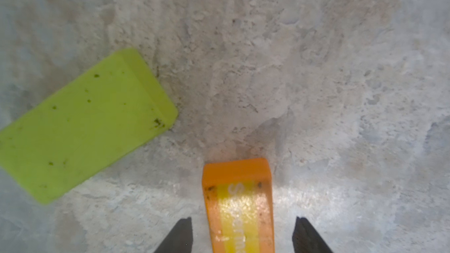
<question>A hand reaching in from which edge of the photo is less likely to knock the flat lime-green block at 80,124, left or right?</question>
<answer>right</answer>
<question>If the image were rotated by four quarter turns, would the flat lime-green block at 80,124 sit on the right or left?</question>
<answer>left</answer>
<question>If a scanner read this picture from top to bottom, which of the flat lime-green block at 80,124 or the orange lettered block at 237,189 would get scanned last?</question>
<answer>the orange lettered block</answer>
